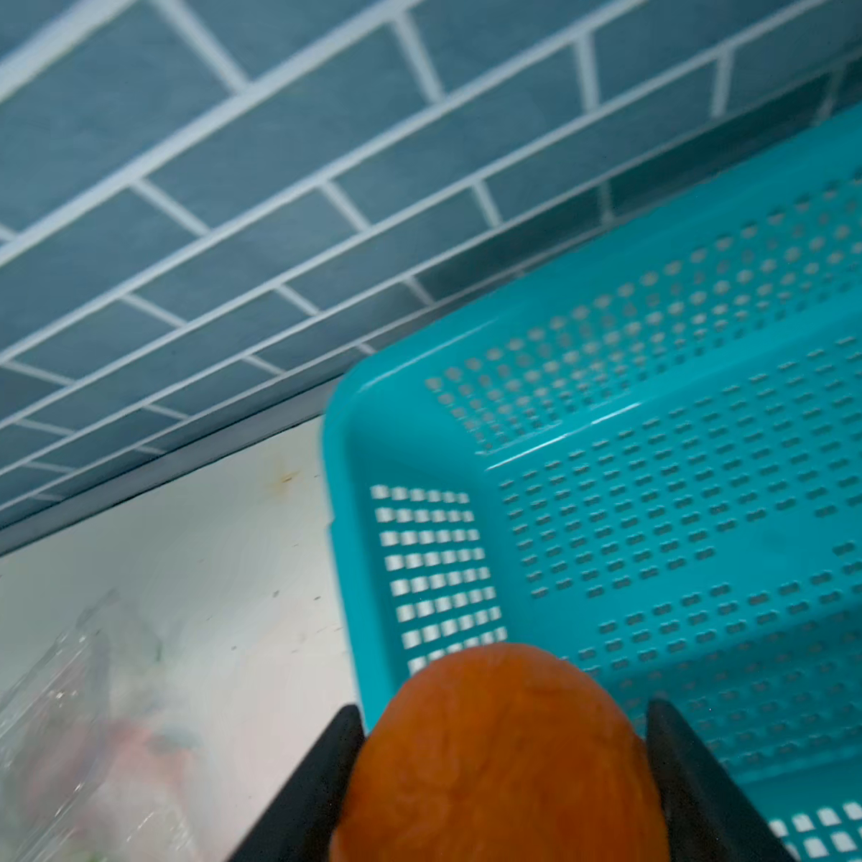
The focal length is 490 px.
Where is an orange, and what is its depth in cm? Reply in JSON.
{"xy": [498, 770], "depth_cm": 6.9}
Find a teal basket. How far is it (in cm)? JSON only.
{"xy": [781, 462], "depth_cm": 26.0}
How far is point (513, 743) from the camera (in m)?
0.072
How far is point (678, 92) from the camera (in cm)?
22.8
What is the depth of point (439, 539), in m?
0.263
